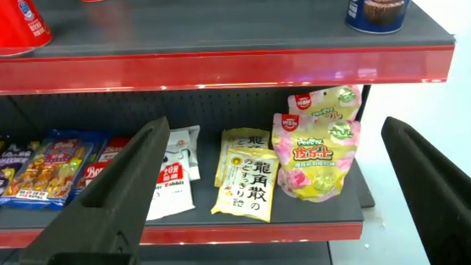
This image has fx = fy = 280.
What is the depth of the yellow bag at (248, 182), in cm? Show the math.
True size: about 11.9 cm
Edges: (224, 179), (273, 186)
Size in pixels = sqrt((273 - 224)^2 + (186 - 179)^2) = 49 px
Distance from the camera = focal length * true size / size in pixels = 280 * 11.9 / 49 = 68.0 cm
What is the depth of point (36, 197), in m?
0.653
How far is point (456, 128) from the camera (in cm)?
154.2
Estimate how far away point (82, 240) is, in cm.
6.9
